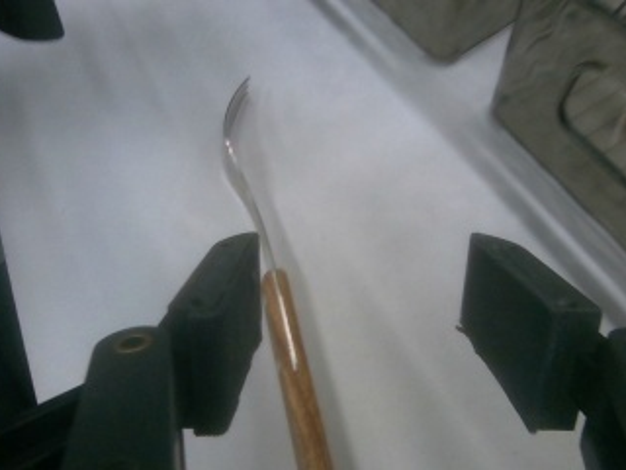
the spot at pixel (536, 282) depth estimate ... 3 inches
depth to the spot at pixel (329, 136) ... 8 inches
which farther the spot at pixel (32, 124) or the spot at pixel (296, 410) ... The spot at pixel (32, 124)
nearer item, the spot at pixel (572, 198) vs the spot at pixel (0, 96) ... The spot at pixel (572, 198)
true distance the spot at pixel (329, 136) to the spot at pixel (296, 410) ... 5 inches
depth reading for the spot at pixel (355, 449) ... 6 inches
